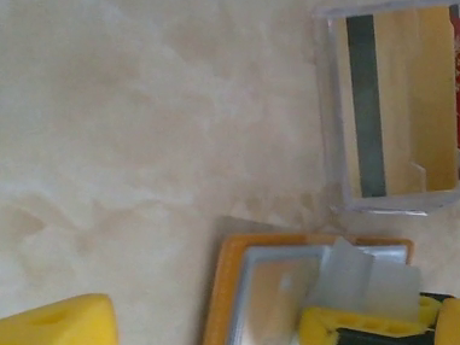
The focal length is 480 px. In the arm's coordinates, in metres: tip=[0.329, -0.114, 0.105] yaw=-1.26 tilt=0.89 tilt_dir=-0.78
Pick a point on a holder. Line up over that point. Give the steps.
Holder: at (210, 338)
Spot straight below the gripper: (71, 233)
Gap right in the picture ≈ 0.056 m
Gap up in the picture ≈ -0.056 m
Picture right, in the arm's axes = (cos(yaw), sin(yaw)) = (cos(-1.26), sin(-1.26)) = (0.306, -0.952)
Picture up, in the arm's axes = (-sin(yaw), cos(yaw)) = (0.952, 0.306)
Move = gap right × picture right + gap up × picture up = 0.056 × (0.306, -0.952) + (-0.056) × (0.952, 0.306) = (-0.036, -0.070) m
Goal = tip + move = (0.329, -0.114) + (-0.036, -0.070) = (0.293, -0.184) m
Length of the move = √((-0.036)² + (-0.070)²) = 0.079 m
Lined up before moving (within 0.02 m)? 0.079 ≥ 0.02, so no
